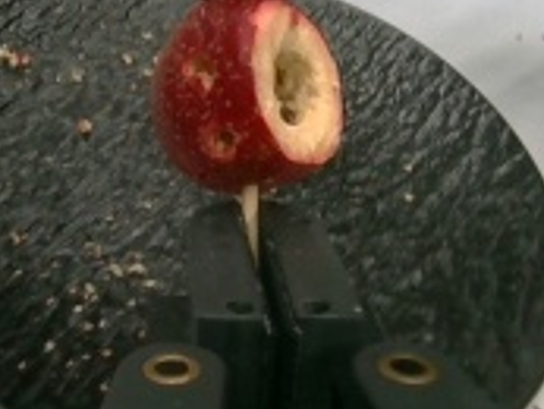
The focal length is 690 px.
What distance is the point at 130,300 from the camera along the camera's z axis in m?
0.18

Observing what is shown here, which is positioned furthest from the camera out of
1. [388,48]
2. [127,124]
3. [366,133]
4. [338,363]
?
[388,48]

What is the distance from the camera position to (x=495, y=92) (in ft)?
1.01

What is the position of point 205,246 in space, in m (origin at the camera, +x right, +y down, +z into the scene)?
(-0.009, 0.005, 0.087)

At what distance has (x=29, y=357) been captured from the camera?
15.3 cm

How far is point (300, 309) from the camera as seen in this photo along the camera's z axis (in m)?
0.08

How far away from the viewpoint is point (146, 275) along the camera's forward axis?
187 mm

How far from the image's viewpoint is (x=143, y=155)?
0.22 meters

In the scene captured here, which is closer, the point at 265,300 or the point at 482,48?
the point at 265,300

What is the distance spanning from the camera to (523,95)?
0.31 metres

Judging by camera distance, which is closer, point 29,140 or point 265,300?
point 265,300

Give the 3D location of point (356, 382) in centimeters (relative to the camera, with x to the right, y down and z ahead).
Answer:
(0.8, 1.7, 6.8)

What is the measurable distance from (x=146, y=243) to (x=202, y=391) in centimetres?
13.3

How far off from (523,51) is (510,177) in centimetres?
12.1

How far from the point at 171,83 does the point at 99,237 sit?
115 mm

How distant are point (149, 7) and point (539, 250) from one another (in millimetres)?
160

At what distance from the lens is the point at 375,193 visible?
0.23 metres

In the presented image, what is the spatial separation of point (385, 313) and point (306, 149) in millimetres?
124

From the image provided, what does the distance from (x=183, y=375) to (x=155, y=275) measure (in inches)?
4.80

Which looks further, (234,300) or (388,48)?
(388,48)

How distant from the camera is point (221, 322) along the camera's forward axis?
7.5cm

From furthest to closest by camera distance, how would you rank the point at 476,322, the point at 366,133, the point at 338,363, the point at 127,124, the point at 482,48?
the point at 482,48, the point at 366,133, the point at 127,124, the point at 476,322, the point at 338,363

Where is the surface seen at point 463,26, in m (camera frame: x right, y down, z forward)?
(0.089, -0.084, 0.340)
